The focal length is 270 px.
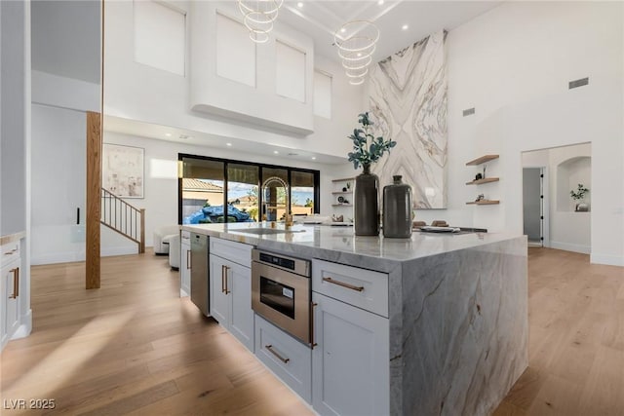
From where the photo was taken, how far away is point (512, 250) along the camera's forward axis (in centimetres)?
145

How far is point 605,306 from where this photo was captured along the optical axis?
2.67 metres

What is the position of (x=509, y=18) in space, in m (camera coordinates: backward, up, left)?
(-5.90, 4.10, -4.27)

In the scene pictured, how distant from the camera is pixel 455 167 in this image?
22.2ft

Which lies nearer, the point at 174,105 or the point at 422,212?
the point at 174,105

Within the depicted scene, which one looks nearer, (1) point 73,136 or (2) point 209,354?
(2) point 209,354

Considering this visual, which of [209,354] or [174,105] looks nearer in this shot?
[209,354]

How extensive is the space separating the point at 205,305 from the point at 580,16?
7.65 m

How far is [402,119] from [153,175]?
6.59 m

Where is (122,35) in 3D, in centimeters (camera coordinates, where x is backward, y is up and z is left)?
(-481, 305, 335)

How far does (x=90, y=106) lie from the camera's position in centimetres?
341

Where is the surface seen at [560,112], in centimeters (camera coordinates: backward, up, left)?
(-497, 174, -453)

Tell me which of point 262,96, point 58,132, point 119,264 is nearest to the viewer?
point 58,132

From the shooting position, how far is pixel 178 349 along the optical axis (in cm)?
189

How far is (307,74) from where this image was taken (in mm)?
7000

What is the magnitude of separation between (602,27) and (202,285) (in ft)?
24.4

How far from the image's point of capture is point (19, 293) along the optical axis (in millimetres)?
2043

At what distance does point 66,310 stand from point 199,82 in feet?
14.3

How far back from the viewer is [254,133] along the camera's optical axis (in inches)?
254

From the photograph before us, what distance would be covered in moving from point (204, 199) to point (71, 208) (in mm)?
3729

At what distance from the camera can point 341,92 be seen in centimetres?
873

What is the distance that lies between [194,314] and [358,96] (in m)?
8.64

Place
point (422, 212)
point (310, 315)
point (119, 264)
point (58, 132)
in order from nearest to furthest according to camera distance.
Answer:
1. point (310, 315)
2. point (58, 132)
3. point (119, 264)
4. point (422, 212)
